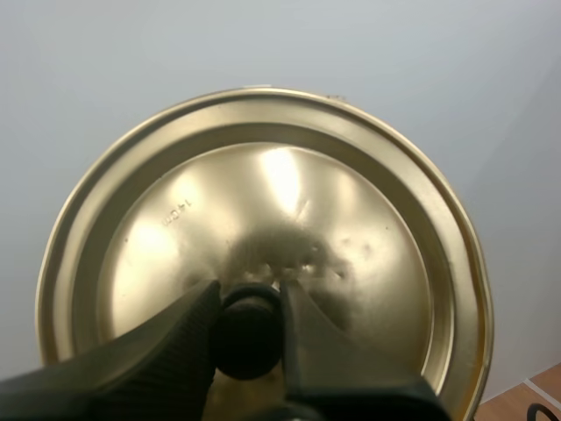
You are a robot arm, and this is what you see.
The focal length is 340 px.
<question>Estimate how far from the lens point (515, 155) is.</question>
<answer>I'd estimate 0.500 m.</answer>
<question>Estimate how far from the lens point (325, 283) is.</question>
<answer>I'd estimate 0.138 m.</answer>
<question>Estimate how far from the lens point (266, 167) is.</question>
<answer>I'd estimate 0.138 m.</answer>
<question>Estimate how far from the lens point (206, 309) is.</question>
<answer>I'd estimate 0.106 m.</answer>
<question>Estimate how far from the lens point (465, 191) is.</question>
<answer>I'd estimate 0.497 m.</answer>
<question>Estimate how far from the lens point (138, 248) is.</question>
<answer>I'd estimate 0.141 m.</answer>
